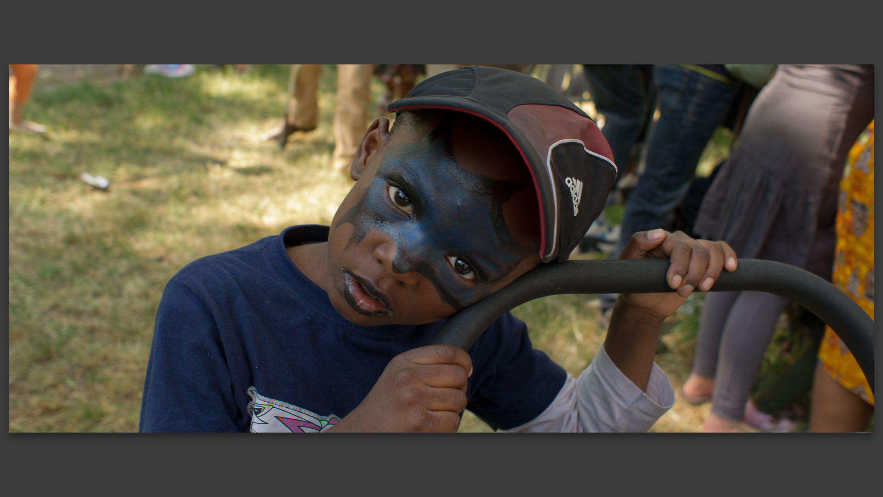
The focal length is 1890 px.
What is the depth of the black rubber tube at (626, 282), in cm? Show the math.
Endpoints: (440, 328), (873, 367)
Actual span ≈ 29.8 cm
Span in pixels = √((873 − 440)² + (367 − 328)²) = 435 px
Depth = focal length × actual span ÷ span in pixels = 1890 × 29.8 ÷ 435 = 129.5 cm
